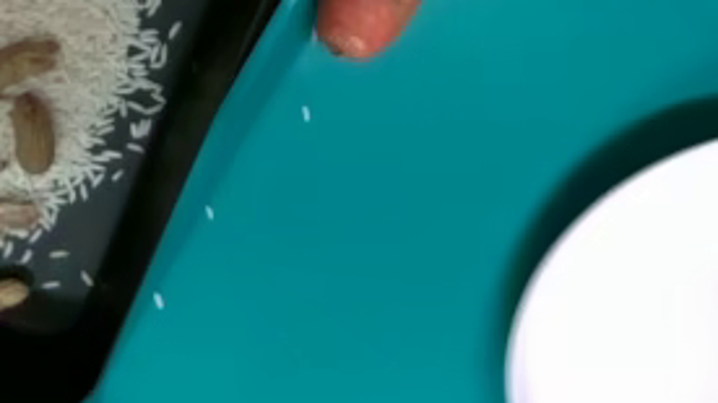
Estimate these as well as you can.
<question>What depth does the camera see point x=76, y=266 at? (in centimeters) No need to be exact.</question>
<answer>About 29 centimeters from the camera.</answer>
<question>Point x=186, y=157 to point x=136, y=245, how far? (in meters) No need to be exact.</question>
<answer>Estimated: 0.04 meters.</answer>
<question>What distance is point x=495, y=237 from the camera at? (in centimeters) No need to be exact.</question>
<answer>Maybe 33 centimeters.</answer>
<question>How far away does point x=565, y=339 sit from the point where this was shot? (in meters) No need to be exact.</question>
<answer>Looks like 0.34 meters.</answer>
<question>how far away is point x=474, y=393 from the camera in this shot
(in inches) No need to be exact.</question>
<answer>Depth: 14 inches.</answer>
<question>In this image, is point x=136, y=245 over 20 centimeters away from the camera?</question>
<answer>yes</answer>
